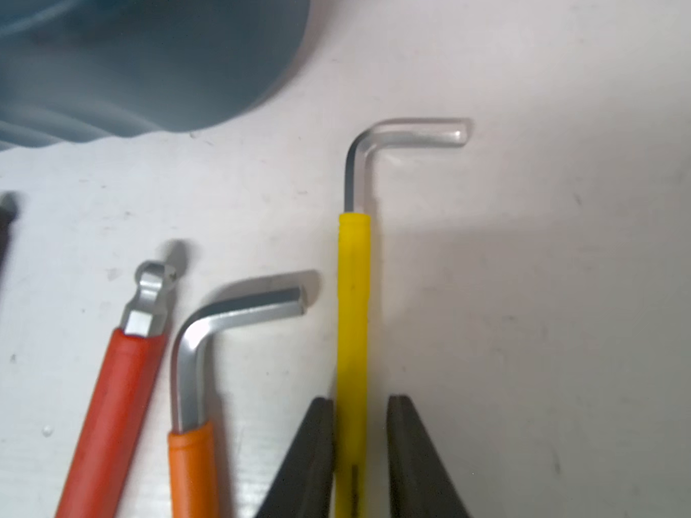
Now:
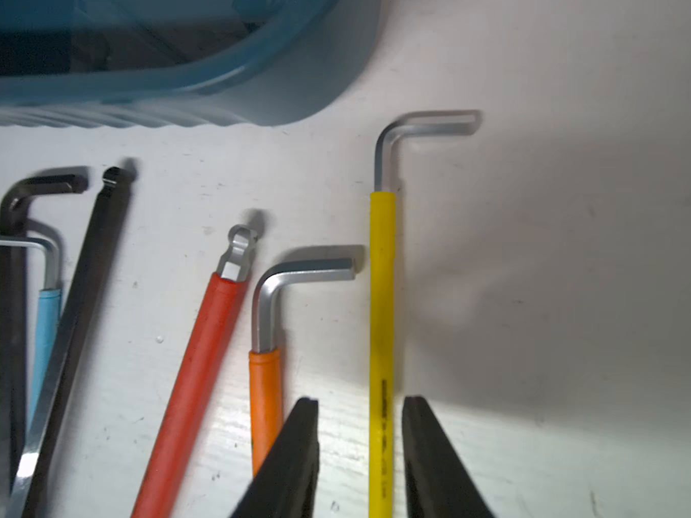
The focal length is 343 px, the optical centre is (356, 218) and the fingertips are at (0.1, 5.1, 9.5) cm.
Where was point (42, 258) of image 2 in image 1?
out of view
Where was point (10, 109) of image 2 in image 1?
out of view
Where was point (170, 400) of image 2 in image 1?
out of view
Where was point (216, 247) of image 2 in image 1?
[123, 294]
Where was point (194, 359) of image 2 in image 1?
[90, 453]
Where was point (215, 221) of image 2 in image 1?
[123, 261]
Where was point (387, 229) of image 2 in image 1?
[360, 259]
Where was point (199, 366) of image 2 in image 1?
[97, 462]
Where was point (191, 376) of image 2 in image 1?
[86, 478]
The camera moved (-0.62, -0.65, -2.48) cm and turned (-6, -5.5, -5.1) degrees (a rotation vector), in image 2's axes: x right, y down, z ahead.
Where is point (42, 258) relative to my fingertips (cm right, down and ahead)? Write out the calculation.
In image 1: out of view, so can't triangulate
Depth by eye: about 15.8 cm
Right of the camera = (x - centre x) * depth / focal length = (42 - 356) * 15.8 / 343 = -14.5 cm
Down from the camera = (y - centre y) * depth / focal length = (258 - 218) * 15.8 / 343 = 1.8 cm
From the fingertips = (right, down, depth) - fingertips = (-14.5, 1.8, 15.8) - (0.1, 5.1, 9.5) = (-14.6, -3.3, 6.3) cm
Between the fingers? no
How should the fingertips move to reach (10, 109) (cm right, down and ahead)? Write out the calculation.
In image 1: out of view, so can't triangulate
Depth by eye: about 9.9 cm
Right of the camera: about -10.0 cm
Down from the camera: about -3.0 cm
From the fingertips = (right, down, depth) - fingertips = (-10.0, -3.0, 9.9) - (0.1, 5.1, 9.5) = (-10.1, -8.1, 0.4) cm
Between the fingers? no
